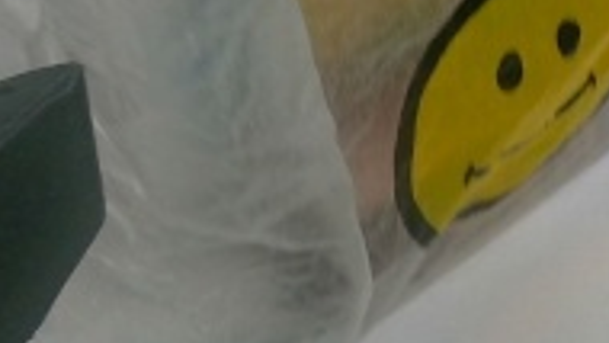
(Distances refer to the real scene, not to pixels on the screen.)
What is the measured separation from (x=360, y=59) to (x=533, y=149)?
9.2cm

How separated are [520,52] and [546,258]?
0.086 metres

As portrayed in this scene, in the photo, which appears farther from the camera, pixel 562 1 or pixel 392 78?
pixel 562 1

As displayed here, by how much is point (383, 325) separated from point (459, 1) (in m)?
0.110

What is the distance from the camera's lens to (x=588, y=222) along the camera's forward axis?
0.861 ft

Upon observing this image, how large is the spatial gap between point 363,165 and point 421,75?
2.9 cm

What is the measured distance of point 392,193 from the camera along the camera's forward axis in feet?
0.654

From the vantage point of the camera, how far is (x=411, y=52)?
176 millimetres

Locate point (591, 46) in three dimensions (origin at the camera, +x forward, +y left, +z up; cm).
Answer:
(22.2, -9.5, 4.1)

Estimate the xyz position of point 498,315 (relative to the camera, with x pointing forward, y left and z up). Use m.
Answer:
(0.234, -0.066, -0.048)

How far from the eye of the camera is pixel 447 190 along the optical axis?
0.213m

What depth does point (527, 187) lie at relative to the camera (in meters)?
0.246

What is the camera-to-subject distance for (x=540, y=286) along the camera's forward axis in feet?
0.791

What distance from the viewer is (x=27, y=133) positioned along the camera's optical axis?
0.260 feet

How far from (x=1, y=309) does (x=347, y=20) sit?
10.5cm

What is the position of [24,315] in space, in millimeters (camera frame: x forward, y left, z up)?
(80, 30, -16)

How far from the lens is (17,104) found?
0.273 ft

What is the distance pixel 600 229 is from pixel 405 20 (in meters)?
0.139

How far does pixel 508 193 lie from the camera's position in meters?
0.237
